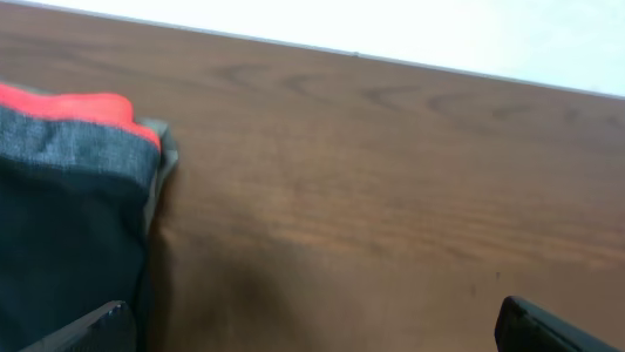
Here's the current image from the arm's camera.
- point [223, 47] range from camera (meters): 0.522
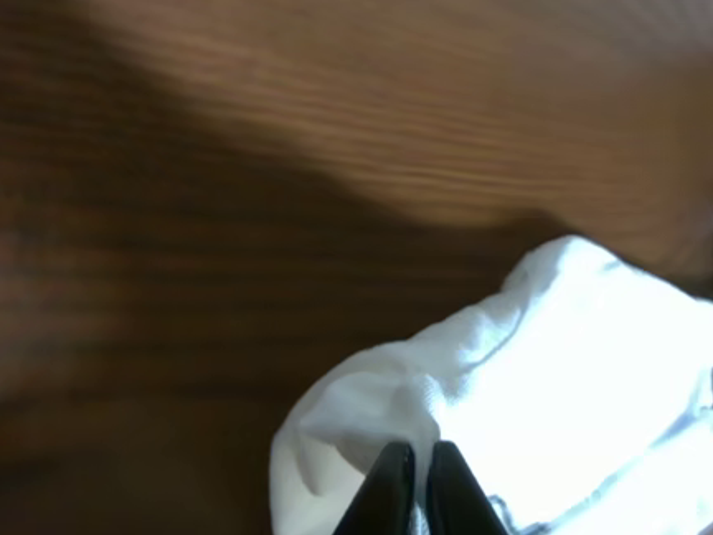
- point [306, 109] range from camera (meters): 0.223
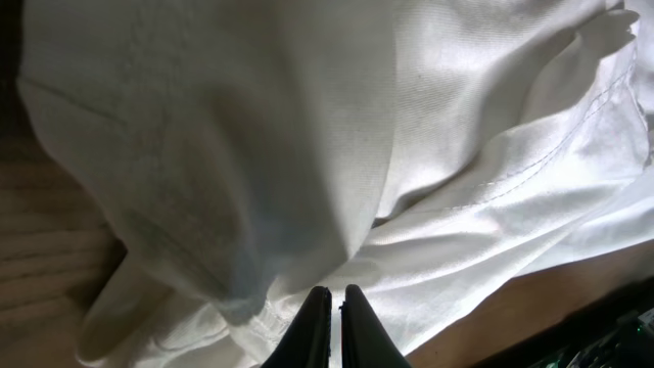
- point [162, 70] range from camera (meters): 0.082
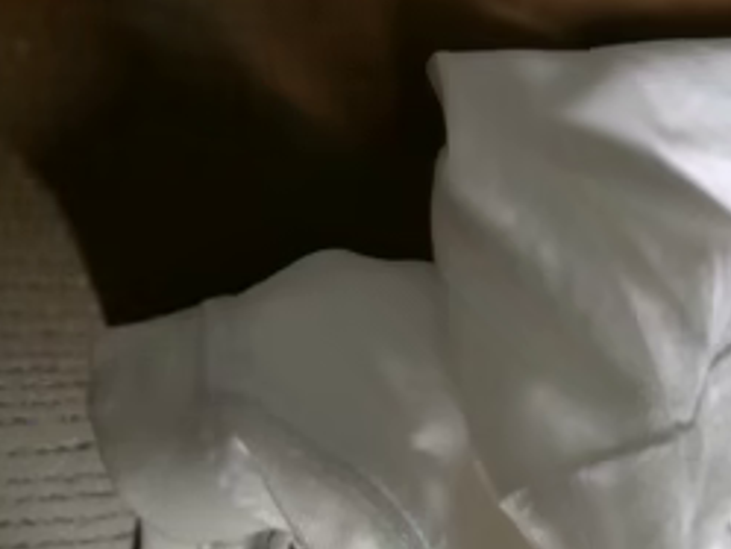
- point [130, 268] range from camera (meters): 0.174
